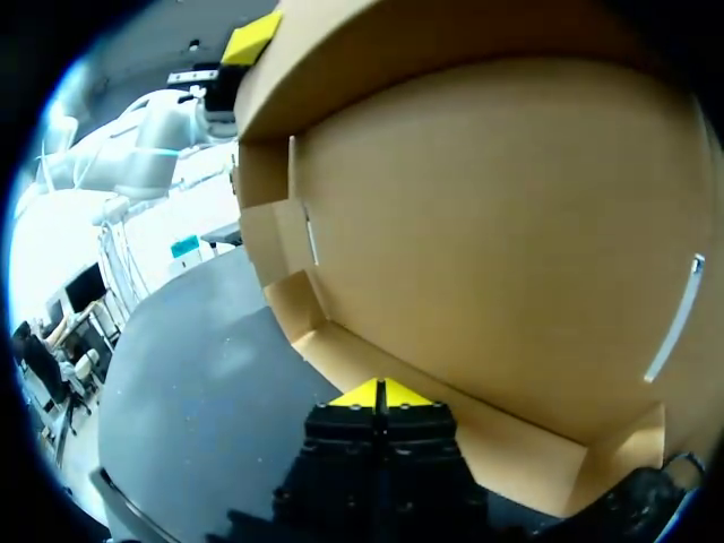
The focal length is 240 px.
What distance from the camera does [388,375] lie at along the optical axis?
12.6 cm

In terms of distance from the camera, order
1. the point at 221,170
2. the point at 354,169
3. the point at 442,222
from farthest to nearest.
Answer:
the point at 221,170 > the point at 354,169 > the point at 442,222

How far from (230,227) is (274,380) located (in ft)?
5.19

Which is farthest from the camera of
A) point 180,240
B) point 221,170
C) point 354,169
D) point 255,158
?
point 180,240

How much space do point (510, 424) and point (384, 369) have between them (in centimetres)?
7.6

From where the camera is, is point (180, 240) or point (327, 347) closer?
point (327, 347)

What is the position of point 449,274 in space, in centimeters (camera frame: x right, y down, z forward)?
(2.8, -0.6, 9.1)

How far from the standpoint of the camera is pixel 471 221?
0.234 feet

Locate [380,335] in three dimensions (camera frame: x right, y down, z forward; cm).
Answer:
(0.1, 2.6, 13.8)

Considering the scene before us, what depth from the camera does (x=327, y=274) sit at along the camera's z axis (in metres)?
0.16

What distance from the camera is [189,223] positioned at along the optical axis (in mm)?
1881

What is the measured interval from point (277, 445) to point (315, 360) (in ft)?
0.21

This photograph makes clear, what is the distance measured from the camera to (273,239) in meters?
0.19

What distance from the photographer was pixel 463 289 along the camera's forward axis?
89 mm

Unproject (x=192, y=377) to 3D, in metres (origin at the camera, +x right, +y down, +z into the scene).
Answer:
(-0.146, 0.068, 0.134)

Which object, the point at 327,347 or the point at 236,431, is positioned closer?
the point at 236,431

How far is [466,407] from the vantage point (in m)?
0.10

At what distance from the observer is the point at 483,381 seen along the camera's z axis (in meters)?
0.10

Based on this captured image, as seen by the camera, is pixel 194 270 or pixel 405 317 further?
pixel 194 270

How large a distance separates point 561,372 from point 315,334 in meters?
0.16

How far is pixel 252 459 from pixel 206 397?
0.07 m

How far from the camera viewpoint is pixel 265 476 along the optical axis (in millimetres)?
74

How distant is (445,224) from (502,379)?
7.0 cm
